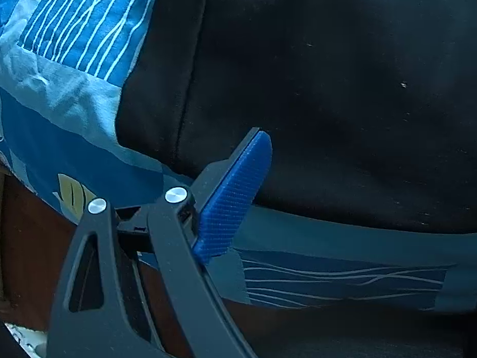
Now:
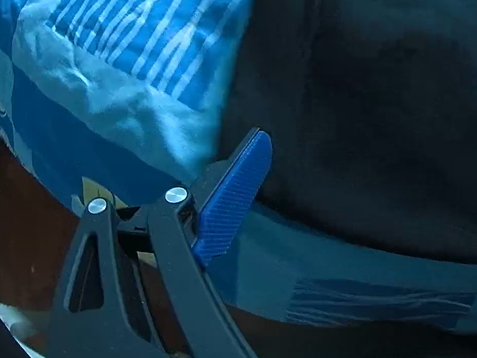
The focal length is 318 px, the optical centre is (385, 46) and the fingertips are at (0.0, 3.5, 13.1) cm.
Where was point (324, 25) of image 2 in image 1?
out of view
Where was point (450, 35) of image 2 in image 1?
out of view
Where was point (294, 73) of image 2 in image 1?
[186, 39]
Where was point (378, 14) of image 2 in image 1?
out of view
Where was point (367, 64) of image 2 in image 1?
[262, 22]
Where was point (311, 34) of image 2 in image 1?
[204, 2]
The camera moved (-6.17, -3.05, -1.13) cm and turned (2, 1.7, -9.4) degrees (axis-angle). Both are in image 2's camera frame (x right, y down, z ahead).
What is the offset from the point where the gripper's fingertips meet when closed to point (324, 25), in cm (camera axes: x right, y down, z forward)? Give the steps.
In image 1: out of view, so can't triangulate
Estimated depth ≈ 17.0 cm
Right of the camera = (x - centre x) * depth / focal length = (324 - 385) * 17.0 / 318 = -3.3 cm
Down from the camera = (y - centre y) * depth / focal length = (25 - 46) * 17.0 / 318 = -1.1 cm
Offset = (right, down, depth) - fingertips = (-3.3, -1.1, 17.0) - (0.0, 3.5, 13.1) = (-3.3, -4.6, 3.9) cm
Is that point where the fingertips would close? no
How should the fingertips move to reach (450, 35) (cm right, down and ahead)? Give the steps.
In image 1: out of view, so can't triangulate
Estimated depth ≈ 19.1 cm
Right of the camera = (x - centre x) * depth / focal length = (450 - 385) * 19.1 / 318 = 3.9 cm
Down from the camera = (y - centre y) * depth / focal length = (35 - 46) * 19.1 / 318 = -0.7 cm
Offset = (right, down, depth) - fingertips = (3.9, -0.7, 19.1) - (0.0, 3.5, 13.1) = (3.9, -4.2, 6.0) cm
Is that point where the fingertips would close? no
